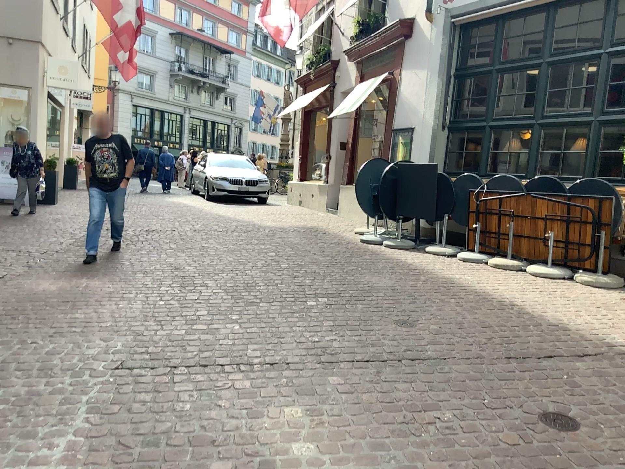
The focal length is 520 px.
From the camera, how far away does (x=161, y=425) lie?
2398 mm

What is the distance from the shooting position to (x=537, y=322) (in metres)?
4.00

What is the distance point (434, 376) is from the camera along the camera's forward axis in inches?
118

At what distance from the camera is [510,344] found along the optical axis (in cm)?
353

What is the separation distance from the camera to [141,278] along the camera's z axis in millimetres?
4891

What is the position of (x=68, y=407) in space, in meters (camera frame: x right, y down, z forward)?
(-1.16, 0.84, 2.52)

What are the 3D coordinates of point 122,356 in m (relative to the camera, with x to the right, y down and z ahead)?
(-1.11, 0.73, 3.12)

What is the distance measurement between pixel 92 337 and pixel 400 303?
7.99ft

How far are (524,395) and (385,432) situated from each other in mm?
891

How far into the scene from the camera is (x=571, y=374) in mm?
3074

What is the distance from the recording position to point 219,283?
4.87 meters

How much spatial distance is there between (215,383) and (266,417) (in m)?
0.46

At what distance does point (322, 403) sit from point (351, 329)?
1132mm

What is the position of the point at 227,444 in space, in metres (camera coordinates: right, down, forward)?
(-0.35, 0.91, 2.26)

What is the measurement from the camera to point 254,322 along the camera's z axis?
3834 mm

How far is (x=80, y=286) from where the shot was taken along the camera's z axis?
457 centimetres

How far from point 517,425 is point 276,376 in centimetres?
127
